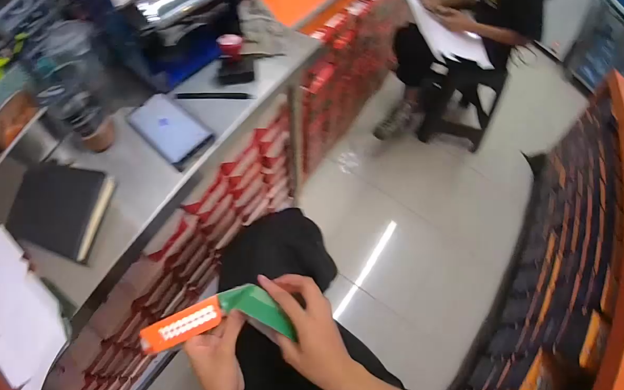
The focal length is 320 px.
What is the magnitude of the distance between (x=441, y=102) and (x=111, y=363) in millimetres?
1648

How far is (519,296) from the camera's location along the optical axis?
0.943 meters

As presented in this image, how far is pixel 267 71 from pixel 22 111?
0.501m

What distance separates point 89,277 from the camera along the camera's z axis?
36.0 centimetres

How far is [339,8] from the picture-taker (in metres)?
0.756

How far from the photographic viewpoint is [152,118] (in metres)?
0.467

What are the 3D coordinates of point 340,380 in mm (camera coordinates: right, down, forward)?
(41, 206, 319)

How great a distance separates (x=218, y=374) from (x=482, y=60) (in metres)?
1.139

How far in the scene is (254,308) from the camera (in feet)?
1.157

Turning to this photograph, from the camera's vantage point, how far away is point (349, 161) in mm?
1436

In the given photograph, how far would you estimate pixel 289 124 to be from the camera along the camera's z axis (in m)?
0.822

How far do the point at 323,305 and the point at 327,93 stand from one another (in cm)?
73.0

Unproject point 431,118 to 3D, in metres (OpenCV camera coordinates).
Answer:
(0.578, -0.367, 1.432)

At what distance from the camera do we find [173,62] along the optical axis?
475mm

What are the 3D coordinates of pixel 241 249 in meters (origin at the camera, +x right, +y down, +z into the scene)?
(-0.124, 0.097, 0.556)

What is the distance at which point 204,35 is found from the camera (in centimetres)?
49.7
